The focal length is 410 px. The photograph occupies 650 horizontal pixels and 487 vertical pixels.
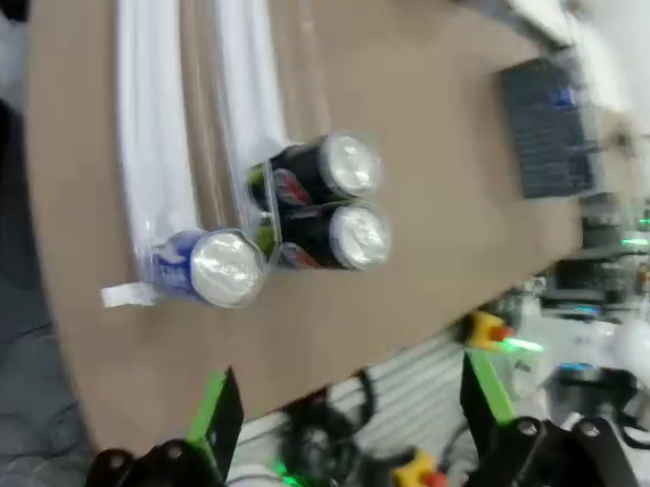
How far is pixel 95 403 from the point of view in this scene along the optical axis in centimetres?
33.1

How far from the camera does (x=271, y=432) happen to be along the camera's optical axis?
582 millimetres

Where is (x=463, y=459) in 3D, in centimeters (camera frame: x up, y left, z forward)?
(-51.6, -33.0, 85.9)

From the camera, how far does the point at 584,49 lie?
1892 millimetres

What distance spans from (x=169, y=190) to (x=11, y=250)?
94.3cm

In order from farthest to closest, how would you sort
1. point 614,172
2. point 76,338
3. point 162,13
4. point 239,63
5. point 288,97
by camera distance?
1. point 614,172
2. point 288,97
3. point 239,63
4. point 162,13
5. point 76,338

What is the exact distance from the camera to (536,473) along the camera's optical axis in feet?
0.275

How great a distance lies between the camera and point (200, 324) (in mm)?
399

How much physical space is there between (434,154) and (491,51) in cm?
36.8

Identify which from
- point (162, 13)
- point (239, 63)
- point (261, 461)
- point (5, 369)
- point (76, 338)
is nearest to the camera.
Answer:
point (76, 338)

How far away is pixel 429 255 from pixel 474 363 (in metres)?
0.493

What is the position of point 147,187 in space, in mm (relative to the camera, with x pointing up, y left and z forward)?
(52, 166, 360)

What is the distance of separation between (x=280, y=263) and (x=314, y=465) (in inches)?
14.86

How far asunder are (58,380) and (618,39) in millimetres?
4568

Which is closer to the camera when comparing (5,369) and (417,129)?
(417,129)

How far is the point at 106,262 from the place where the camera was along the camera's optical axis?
34.2 cm

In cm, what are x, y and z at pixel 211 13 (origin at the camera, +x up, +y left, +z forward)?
(25.5, 12.7, 39.9)

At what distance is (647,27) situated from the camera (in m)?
2.528

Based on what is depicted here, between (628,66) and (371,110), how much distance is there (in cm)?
383.2

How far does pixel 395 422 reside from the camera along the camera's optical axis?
2.436 ft

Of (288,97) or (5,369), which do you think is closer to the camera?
(288,97)

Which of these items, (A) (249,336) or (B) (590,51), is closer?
(A) (249,336)

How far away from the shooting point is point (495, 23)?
0.809 meters
